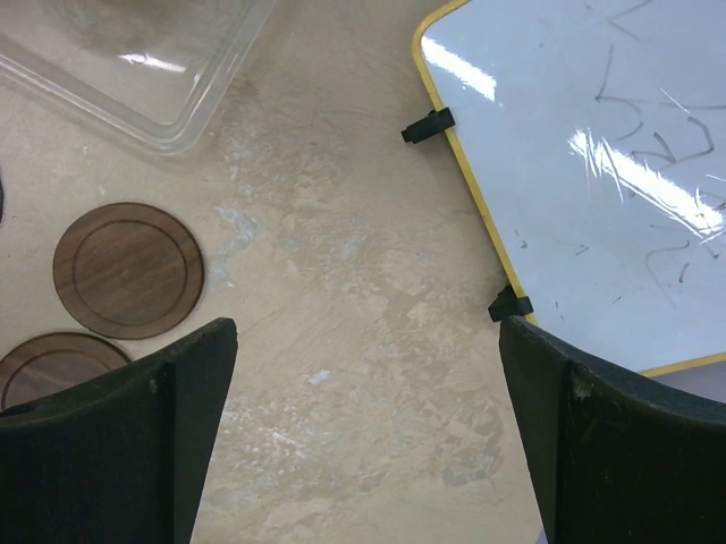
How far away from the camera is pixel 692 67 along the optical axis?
0.855 feet

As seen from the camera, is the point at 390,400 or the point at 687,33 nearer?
the point at 687,33

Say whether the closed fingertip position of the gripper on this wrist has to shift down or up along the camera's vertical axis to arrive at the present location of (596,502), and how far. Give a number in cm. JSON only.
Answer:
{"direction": "down", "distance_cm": 2.8}

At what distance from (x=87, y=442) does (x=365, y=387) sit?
27.9cm

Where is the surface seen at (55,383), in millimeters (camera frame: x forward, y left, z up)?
(284, 203, -68)

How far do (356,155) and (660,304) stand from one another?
0.241m

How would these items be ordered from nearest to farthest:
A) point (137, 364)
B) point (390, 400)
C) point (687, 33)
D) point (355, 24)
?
point (137, 364) → point (687, 33) → point (355, 24) → point (390, 400)

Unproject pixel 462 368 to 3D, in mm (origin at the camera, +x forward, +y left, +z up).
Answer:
(361, -74, -74)

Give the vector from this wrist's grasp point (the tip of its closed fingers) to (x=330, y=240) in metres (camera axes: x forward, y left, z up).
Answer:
(0.174, 0.028, 0.043)

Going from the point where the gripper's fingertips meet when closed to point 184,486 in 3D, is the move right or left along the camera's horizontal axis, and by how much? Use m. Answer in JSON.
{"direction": "left", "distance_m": 0.044}

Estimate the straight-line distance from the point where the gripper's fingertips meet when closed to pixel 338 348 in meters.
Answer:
0.189

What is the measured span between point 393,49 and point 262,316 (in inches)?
8.46

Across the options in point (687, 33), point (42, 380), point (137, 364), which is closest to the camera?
point (137, 364)

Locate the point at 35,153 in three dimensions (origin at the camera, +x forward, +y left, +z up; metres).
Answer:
(0.273, 0.208, 0.077)

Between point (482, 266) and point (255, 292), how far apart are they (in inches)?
6.94

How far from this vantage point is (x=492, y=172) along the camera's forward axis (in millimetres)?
312

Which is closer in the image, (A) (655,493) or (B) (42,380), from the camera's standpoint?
(A) (655,493)

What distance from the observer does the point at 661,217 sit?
293 millimetres

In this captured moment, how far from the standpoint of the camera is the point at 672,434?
0.211ft

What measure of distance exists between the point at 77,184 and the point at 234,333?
206 millimetres

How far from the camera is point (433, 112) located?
0.296m

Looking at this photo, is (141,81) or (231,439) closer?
(141,81)

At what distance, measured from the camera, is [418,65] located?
0.300 meters

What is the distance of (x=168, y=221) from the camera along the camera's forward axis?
0.960 ft

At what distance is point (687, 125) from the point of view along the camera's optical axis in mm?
271

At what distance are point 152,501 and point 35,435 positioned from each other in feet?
0.134

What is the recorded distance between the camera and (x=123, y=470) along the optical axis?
82 millimetres
